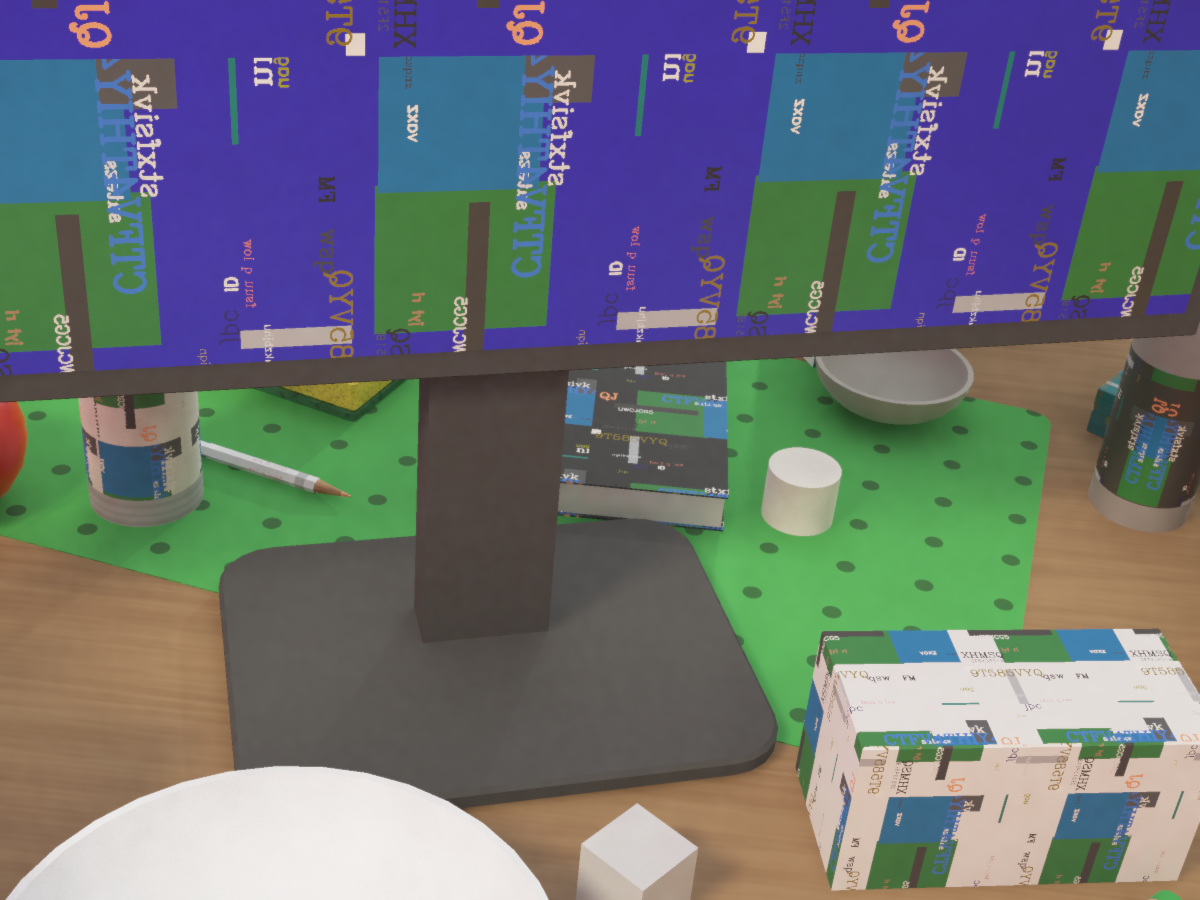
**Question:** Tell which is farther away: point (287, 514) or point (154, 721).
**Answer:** point (287, 514)

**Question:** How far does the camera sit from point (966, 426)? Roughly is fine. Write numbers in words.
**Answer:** ninety-one centimetres

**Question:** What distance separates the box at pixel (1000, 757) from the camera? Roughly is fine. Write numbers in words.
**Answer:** fifty-nine centimetres

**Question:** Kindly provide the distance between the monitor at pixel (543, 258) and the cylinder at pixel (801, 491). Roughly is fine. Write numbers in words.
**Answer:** twenty-four centimetres

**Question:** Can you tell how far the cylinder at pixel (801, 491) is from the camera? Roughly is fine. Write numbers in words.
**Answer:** seventy-nine centimetres

